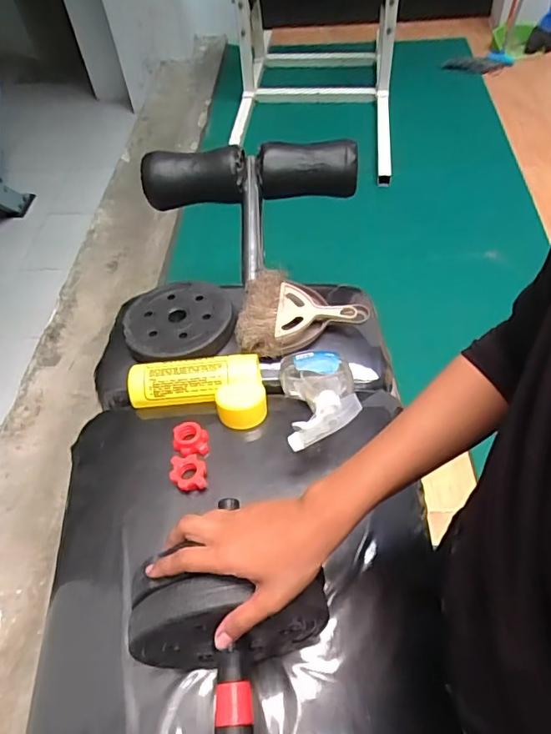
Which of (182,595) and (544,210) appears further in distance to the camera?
(544,210)

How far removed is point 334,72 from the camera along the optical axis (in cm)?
227.0

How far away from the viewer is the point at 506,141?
2085 millimetres

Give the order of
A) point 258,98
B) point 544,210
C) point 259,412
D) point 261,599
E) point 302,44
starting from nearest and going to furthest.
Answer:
point 261,599, point 259,412, point 544,210, point 258,98, point 302,44

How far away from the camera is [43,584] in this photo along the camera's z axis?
1157 millimetres

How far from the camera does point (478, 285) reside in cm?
184.5

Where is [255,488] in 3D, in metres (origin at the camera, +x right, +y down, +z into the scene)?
(-0.023, 0.144, 0.625)

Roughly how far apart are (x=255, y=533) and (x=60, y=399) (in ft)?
3.986

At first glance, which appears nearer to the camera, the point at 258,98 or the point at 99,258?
the point at 99,258

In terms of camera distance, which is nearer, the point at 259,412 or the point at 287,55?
the point at 259,412

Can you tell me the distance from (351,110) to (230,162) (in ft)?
4.168

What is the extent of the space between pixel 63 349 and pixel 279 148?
890mm

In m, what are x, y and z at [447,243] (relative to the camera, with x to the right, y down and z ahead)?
(0.595, -0.427, 1.835)

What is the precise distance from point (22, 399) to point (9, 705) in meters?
0.751

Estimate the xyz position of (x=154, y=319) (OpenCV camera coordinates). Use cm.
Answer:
(-18.7, -7.4, 81.9)

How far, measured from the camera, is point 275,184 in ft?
3.849

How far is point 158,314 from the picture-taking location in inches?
32.44

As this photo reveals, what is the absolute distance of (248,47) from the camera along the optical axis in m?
2.308

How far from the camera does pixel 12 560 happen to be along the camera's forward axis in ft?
3.875

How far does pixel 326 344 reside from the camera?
0.794 m

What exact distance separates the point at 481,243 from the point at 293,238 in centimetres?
67.2

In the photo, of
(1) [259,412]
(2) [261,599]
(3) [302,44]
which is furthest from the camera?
(3) [302,44]

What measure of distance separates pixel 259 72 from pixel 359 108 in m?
0.720
